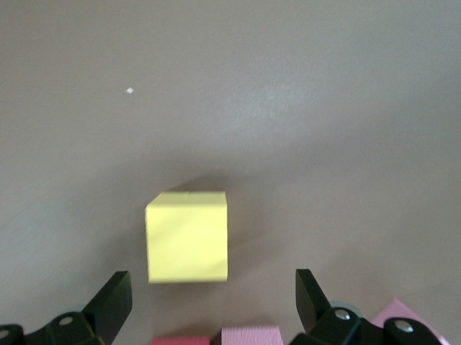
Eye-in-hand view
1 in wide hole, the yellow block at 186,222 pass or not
No.

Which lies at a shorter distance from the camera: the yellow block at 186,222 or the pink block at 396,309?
It looks like the yellow block is nearer.

